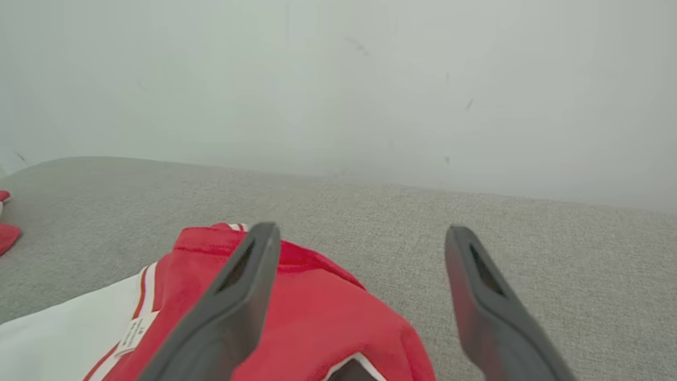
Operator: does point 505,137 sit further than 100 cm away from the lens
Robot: No.
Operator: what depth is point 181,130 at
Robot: Approx. 81.7 cm.
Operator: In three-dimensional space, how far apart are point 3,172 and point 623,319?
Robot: Approx. 133.8 cm.
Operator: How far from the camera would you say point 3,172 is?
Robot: Approx. 110.2 cm.
